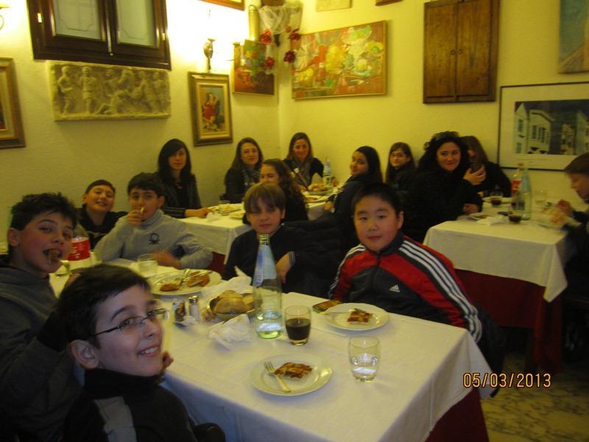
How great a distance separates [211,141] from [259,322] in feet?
13.9

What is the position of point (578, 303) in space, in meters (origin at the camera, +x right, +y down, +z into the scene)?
(1.78, 0.52, 2.86)

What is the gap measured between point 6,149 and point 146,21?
1928mm

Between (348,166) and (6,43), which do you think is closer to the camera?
(6,43)

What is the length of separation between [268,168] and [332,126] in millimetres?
2764

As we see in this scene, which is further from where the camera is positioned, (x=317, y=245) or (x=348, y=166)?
(x=348, y=166)

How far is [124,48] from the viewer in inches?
175

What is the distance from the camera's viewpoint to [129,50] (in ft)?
14.7

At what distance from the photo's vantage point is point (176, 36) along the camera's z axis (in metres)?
5.06

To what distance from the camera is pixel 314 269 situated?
7.97 feet

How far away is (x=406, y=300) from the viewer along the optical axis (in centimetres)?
196

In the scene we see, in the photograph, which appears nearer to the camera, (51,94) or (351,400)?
(351,400)

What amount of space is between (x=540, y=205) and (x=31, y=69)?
14.6 ft

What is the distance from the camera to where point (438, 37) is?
518 cm

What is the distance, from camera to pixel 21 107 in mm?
3842

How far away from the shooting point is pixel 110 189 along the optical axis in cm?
374

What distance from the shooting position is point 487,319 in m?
1.89

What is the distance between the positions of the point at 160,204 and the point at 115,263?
0.52m

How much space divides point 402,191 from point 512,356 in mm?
2039

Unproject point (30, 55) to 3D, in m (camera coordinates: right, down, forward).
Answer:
(-2.23, -1.40, 3.85)

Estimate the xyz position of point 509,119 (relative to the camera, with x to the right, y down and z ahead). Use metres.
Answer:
(2.33, -1.10, 4.93)

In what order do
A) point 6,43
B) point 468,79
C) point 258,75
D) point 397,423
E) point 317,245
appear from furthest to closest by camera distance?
point 258,75 → point 468,79 → point 6,43 → point 317,245 → point 397,423

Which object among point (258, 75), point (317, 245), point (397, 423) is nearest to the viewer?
point (397, 423)
